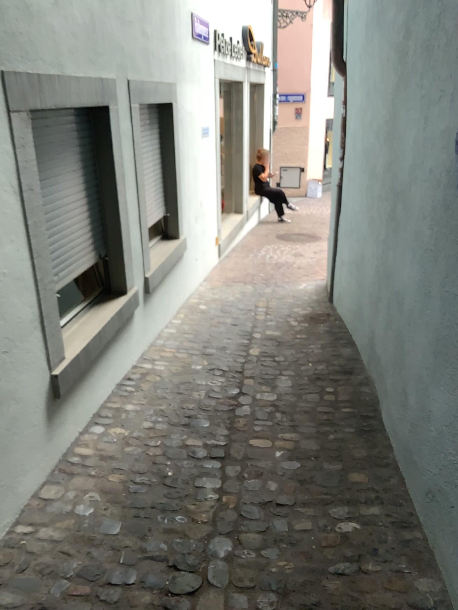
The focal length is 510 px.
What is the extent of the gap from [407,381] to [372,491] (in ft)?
1.72

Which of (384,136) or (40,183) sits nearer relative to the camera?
(40,183)

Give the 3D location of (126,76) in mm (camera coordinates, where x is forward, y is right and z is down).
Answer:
(3174, -630, -1379)

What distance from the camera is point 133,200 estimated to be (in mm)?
3381

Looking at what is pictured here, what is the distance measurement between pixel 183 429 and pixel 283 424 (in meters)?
0.56

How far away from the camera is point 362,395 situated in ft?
10.4

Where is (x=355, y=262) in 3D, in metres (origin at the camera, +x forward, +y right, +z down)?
(3.99, 0.99, -0.28)

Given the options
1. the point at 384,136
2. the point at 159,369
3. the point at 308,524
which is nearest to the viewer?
the point at 308,524

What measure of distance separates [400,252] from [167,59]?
103 inches

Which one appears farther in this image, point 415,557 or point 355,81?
point 355,81

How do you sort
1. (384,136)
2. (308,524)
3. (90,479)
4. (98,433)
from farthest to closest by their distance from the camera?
(384,136) > (98,433) > (90,479) > (308,524)

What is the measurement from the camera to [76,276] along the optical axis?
128 inches

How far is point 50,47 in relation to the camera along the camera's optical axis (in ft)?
7.46

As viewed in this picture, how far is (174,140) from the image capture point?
4.43 m

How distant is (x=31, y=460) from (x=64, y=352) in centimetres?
53

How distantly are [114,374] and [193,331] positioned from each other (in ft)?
3.52

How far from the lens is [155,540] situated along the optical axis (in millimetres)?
2064

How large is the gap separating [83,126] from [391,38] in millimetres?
1764

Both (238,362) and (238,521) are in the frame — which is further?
(238,362)

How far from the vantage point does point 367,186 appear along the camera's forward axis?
3477 mm

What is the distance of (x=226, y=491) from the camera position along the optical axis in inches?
92.4

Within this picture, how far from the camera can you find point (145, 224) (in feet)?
12.3

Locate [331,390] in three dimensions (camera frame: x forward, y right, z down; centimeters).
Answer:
(324, 66, 59)
